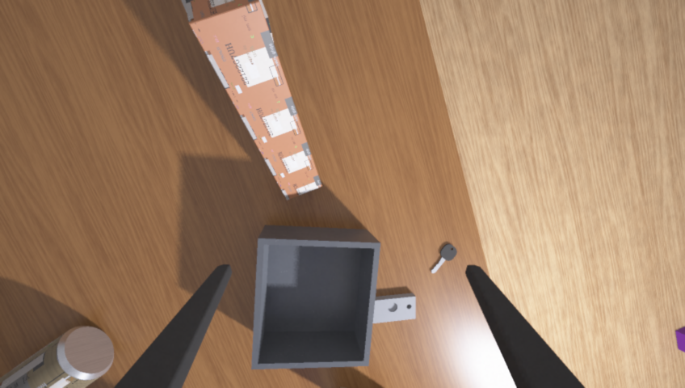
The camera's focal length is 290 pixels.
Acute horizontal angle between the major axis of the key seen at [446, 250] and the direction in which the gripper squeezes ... 50°
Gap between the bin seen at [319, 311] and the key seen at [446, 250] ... 10 cm
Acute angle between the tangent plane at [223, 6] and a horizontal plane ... 43°
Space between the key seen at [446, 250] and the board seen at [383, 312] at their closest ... 4 cm
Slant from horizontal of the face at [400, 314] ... 1°
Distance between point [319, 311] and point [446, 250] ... 20 cm
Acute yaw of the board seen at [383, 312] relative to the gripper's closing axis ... 1°
